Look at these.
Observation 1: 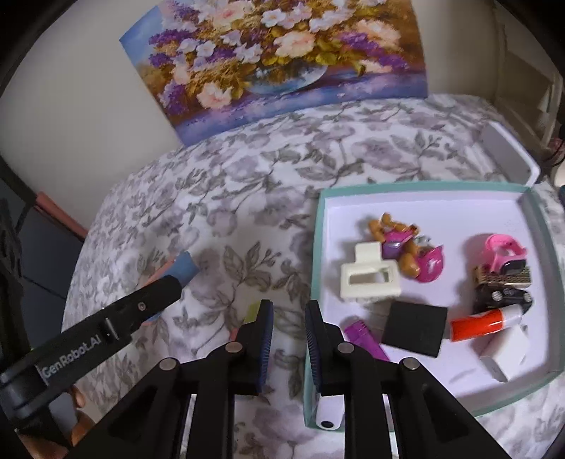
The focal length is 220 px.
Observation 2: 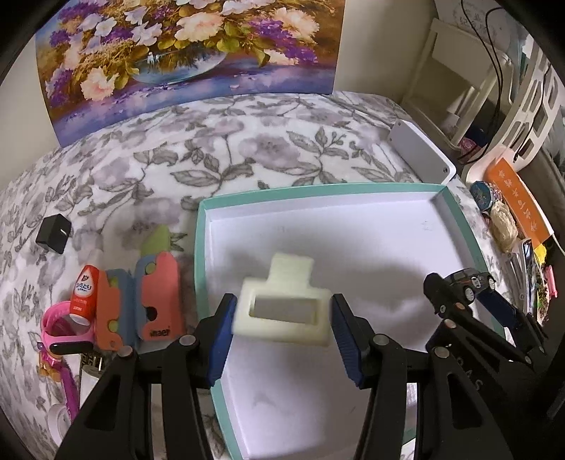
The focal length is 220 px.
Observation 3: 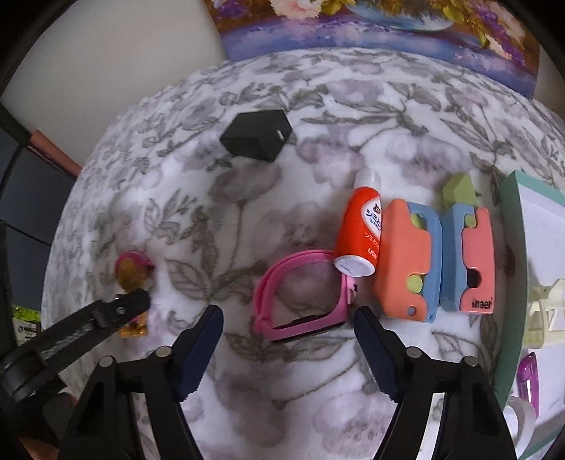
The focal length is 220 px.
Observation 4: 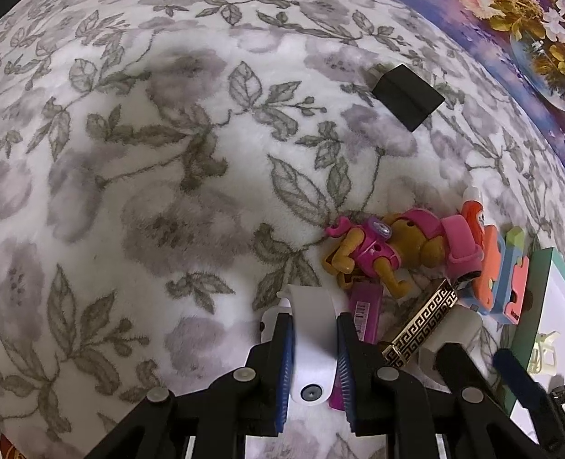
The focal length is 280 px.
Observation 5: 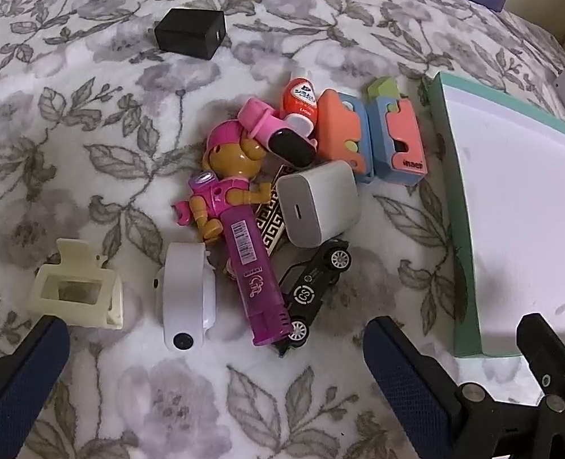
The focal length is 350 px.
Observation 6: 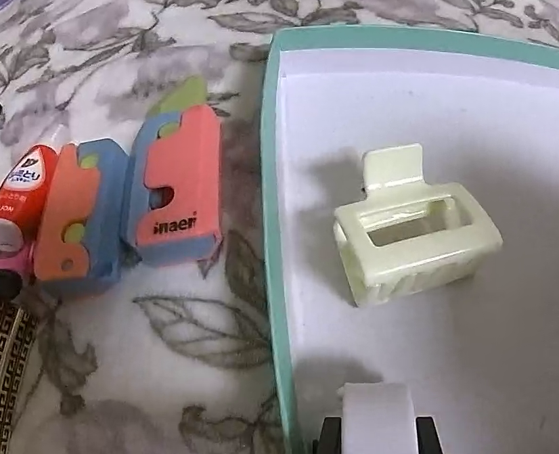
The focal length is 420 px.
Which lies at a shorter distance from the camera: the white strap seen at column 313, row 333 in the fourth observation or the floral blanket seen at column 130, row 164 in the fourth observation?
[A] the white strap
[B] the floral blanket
[A] the white strap
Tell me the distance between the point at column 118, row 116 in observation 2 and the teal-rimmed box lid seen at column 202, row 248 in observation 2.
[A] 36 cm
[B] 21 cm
[A] 36 cm
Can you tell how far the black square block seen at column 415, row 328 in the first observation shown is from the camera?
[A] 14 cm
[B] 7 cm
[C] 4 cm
[A] 14 cm
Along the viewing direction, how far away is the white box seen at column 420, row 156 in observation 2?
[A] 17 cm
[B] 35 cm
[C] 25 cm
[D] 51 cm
[C] 25 cm
